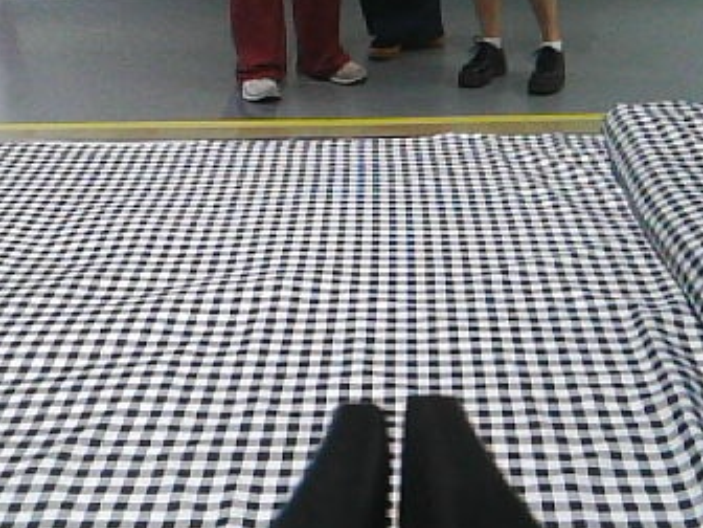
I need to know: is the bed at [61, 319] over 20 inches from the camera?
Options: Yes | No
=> Yes
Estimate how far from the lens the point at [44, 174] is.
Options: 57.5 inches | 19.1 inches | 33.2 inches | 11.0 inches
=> 57.5 inches
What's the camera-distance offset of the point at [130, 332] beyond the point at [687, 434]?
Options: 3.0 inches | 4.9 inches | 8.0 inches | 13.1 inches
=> 8.0 inches
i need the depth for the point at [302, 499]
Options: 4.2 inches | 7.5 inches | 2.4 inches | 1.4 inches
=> 4.2 inches
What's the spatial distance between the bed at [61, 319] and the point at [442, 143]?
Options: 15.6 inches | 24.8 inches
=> 24.8 inches
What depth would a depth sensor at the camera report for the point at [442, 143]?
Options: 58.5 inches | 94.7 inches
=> 58.5 inches
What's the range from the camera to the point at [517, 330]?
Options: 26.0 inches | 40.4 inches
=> 40.4 inches
